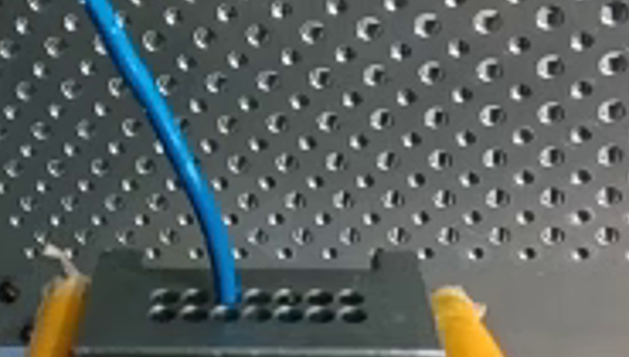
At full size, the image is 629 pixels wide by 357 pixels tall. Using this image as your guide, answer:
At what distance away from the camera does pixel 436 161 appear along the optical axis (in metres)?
0.40

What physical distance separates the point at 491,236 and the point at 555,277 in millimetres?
32

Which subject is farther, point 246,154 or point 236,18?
point 246,154

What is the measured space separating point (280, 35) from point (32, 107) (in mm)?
111

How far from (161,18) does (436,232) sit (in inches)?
5.54

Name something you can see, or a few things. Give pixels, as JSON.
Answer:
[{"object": "cable", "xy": [113, 39]}, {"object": "black connector", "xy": [249, 334]}]

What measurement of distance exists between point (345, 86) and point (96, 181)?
120mm

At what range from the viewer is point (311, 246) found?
433 millimetres

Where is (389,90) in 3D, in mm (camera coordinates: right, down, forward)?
(27, -32, 374)

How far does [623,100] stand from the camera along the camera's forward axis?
0.36 metres

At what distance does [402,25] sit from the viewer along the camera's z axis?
0.35 meters

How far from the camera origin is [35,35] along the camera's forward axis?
380 millimetres

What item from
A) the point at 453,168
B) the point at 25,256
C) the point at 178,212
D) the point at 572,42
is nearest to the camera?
the point at 572,42

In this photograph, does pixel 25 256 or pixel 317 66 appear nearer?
pixel 317 66

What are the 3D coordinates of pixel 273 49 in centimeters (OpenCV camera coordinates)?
(-1.5, -4.7, 36.9)

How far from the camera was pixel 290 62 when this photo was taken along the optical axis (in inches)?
14.66

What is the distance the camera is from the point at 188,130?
402mm

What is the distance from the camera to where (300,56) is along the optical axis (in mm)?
370
